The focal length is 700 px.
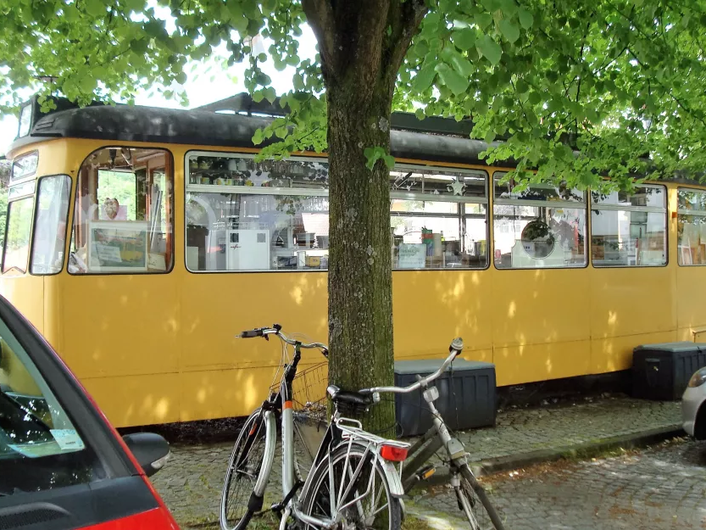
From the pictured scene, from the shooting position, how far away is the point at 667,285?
10.1 meters

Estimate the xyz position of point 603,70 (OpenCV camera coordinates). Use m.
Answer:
(2.20, -1.71, 6.17)

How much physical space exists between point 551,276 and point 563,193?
1.10 meters

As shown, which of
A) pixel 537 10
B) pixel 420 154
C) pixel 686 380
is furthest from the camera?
pixel 686 380

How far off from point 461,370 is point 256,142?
3.06 meters

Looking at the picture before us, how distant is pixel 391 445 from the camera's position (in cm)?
311

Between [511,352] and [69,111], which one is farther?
[511,352]

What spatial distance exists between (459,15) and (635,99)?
2642mm

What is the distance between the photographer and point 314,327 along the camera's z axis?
7.16 m

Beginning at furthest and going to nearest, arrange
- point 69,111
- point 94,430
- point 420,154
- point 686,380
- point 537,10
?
1. point 686,380
2. point 420,154
3. point 69,111
4. point 537,10
5. point 94,430

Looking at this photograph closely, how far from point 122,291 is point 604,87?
4.47 metres

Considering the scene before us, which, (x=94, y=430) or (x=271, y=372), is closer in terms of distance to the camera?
(x=94, y=430)

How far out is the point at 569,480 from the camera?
20.2ft

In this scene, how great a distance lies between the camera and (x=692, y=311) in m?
10.5

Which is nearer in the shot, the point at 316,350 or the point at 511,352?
the point at 316,350

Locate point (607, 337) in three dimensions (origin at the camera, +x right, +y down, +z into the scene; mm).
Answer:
(3362, 964, 9286)

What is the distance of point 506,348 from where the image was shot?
8.34 meters

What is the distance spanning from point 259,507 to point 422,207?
4.28 meters

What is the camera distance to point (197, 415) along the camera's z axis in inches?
256

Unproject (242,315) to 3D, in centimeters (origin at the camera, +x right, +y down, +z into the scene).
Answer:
(-107, 48, 675)

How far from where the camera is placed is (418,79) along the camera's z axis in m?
3.18

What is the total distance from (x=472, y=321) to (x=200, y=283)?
3.23 metres

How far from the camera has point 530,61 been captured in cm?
491
